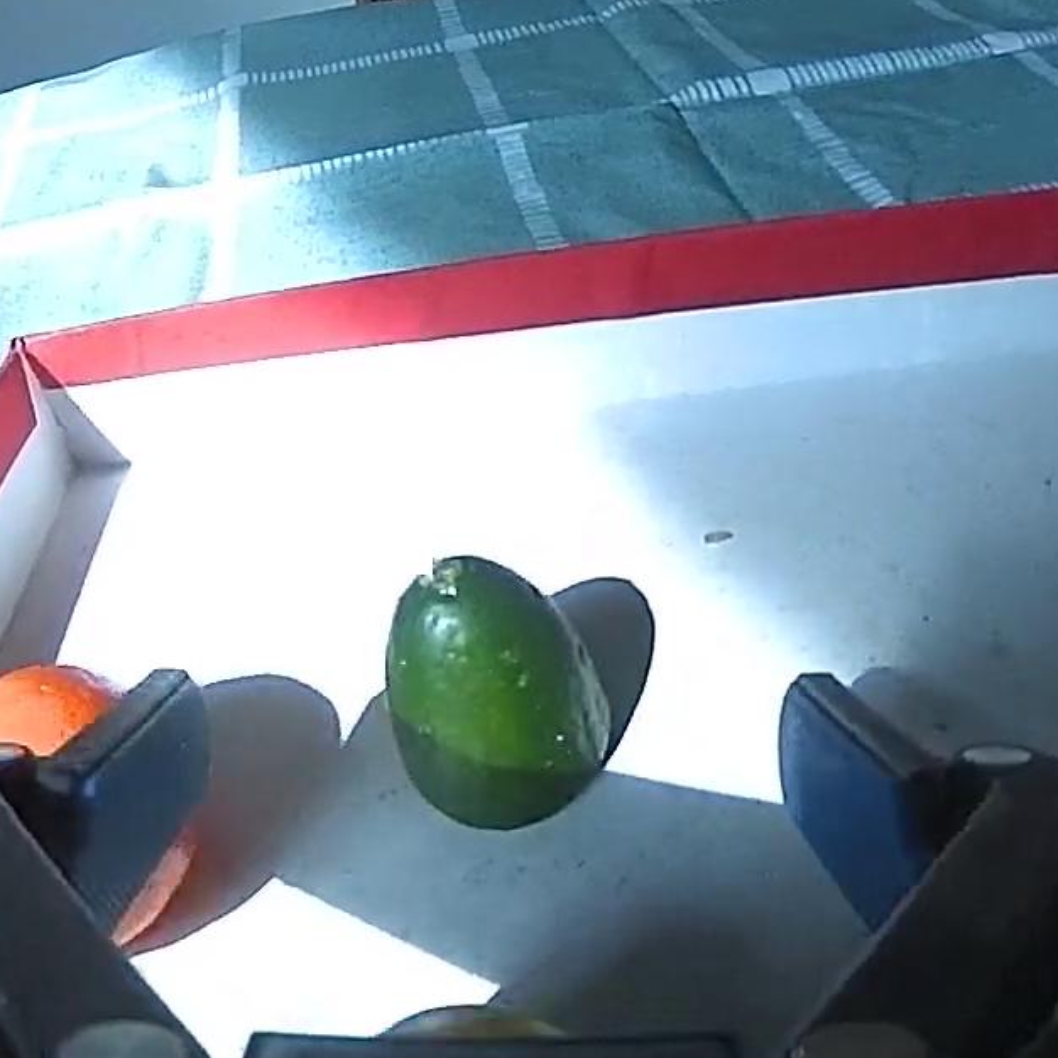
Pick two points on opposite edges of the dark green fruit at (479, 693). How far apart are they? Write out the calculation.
Physical size ≈ 2.9 cm
Edge pixels: (393, 722), (590, 657)
Size in pixels = √((590 − 393)² + (722 − 657)²) = 207 px
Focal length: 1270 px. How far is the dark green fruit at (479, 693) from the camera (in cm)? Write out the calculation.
Distance = focal length × physical size ÷ size in pixels = 1270 × 2.9 ÷ 207 = 17.8 cm
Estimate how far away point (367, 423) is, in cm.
26.3
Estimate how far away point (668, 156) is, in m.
0.365
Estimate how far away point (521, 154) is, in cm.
38.3
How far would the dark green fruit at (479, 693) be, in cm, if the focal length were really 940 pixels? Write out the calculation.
Distance = focal length × physical size ÷ size in pixels = 940 × 2.9 ÷ 207 = 13.2 cm
